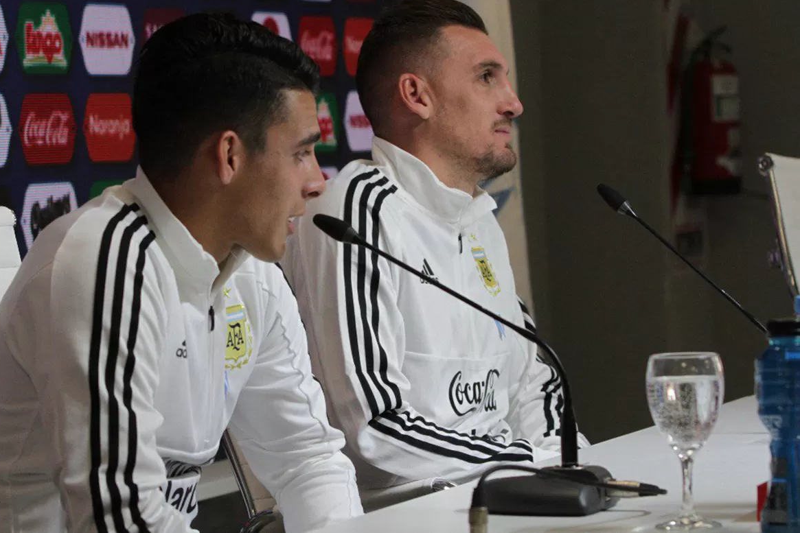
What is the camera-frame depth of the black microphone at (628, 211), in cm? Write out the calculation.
Edge pixels: (599, 184), (762, 333)
Physical span across the line of sight ≈ 25.5 cm
Span in the image = √((762 − 599)² + (333 − 184)²) = 221 px
Focal length ≈ 3570 px
Distance from the camera = focal length × physical span / span in the image = 3570 × 25.5 / 221 = 411.9 cm
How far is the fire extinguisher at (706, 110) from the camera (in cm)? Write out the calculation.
Edge pixels: (713, 29), (716, 194)
Physical span across the line of sight ≈ 31.2 cm
Span in the image = √((716 − 713)² + (194 − 29)²) = 165 px
Distance from the camera = focal length × physical span / span in the image = 3570 × 31.2 / 165 = 675.1 cm
